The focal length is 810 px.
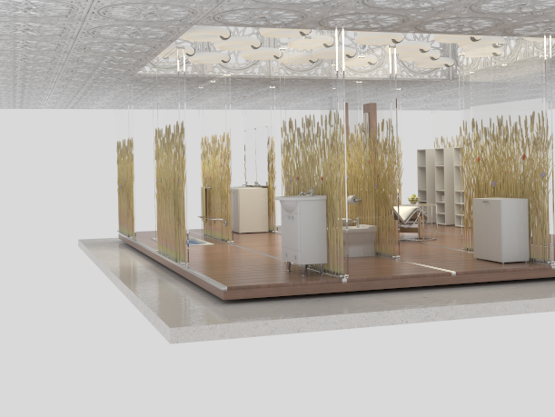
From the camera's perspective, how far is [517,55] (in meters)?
9.35

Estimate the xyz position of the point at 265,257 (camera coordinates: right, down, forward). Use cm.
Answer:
(-15, 63, 1035)

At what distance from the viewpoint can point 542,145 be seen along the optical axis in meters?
8.98

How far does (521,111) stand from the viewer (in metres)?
9.31

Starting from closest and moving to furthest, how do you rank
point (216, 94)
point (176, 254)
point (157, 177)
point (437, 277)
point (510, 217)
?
1. point (437, 277)
2. point (510, 217)
3. point (176, 254)
4. point (157, 177)
5. point (216, 94)

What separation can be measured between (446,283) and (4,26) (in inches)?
222

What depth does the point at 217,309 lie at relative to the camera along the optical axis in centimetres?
751

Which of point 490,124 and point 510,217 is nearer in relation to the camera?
point 510,217

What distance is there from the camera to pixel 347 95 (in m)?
11.0

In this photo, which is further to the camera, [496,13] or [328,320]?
[496,13]

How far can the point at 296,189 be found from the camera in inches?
367

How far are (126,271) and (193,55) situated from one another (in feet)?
14.6

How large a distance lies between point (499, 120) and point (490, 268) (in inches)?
78.3

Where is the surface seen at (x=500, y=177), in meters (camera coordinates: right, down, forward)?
(2.70, -0.38, 9.79)

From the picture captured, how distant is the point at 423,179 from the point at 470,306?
8951 millimetres

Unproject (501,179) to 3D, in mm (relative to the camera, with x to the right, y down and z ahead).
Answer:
(2709, -352, 9758)

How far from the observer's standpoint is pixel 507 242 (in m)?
9.20

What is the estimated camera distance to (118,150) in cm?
1484

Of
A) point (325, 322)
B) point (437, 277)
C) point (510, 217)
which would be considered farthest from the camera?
point (510, 217)

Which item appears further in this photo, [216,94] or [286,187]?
[216,94]

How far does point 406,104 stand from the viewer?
21442 mm

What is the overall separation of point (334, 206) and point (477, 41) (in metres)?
5.40

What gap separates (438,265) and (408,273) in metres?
0.72
